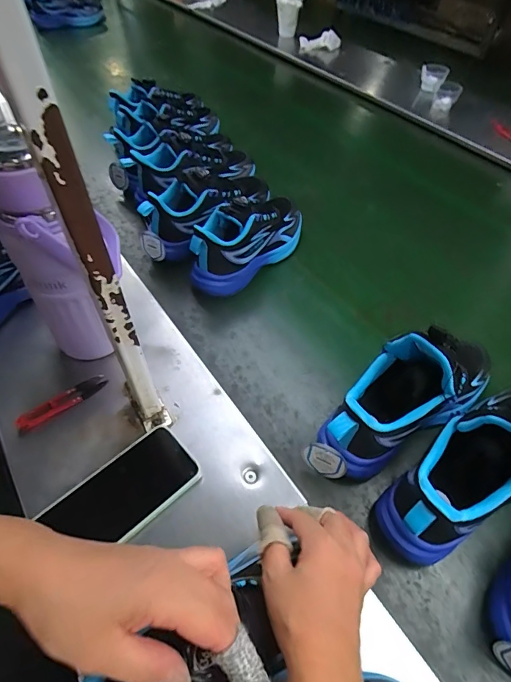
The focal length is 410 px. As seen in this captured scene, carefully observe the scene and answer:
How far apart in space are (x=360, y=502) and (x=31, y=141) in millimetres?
425

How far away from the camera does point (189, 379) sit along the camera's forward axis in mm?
501

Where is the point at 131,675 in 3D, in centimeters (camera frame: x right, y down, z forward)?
(-6.6, 17.6, 21.6)

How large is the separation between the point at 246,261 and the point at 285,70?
1082 millimetres

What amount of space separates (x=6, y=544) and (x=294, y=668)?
17.8 cm

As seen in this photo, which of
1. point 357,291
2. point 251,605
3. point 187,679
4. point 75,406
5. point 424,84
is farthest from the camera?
point 424,84

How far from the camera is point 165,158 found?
734 mm

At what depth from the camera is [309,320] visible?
23.74 inches

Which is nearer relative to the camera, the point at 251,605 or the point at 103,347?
the point at 251,605

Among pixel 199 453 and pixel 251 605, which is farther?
pixel 199 453

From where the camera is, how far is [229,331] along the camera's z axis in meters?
0.578

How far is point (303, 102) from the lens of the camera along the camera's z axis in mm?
1281

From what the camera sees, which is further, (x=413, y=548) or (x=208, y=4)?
(x=208, y=4)

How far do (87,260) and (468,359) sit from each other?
0.423 m

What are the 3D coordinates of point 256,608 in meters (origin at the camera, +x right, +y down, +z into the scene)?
(0.001, 0.192, 0.293)

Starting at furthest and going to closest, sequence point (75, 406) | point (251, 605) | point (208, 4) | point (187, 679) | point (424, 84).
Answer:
point (208, 4) → point (424, 84) → point (75, 406) → point (251, 605) → point (187, 679)

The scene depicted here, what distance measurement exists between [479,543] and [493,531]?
2.2cm

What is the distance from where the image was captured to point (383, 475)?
0.443m

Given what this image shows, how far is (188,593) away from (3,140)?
35.7cm

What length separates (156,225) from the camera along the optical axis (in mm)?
614

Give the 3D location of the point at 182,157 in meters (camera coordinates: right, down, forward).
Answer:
(-0.124, -0.310, 0.692)

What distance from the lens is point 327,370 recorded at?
0.550 metres

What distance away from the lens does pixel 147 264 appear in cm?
67.4
